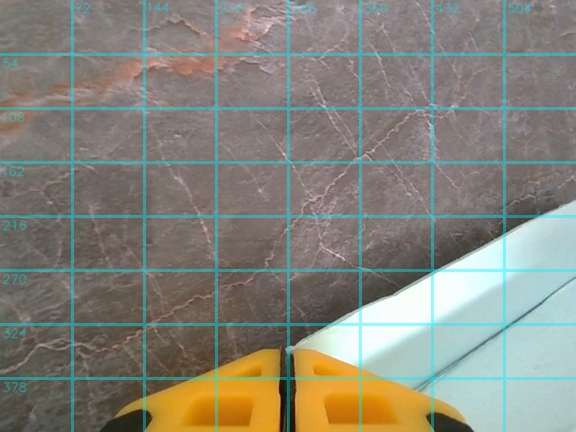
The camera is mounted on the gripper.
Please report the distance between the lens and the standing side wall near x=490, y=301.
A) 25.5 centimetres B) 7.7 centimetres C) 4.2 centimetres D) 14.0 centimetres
D
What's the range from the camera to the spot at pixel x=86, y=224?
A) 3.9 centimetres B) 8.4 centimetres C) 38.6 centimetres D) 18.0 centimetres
B
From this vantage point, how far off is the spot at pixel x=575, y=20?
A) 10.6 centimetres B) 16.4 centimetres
B
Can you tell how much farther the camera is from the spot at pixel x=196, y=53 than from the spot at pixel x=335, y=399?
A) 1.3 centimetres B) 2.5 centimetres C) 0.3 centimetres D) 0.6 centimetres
B
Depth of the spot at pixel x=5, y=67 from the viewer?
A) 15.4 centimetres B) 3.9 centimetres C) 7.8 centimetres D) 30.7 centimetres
C
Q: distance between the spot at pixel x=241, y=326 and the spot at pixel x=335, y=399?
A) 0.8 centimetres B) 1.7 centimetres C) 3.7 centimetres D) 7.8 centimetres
C
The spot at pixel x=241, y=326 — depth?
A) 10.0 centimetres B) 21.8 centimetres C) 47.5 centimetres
A
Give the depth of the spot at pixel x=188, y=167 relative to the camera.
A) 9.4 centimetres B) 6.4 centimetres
A
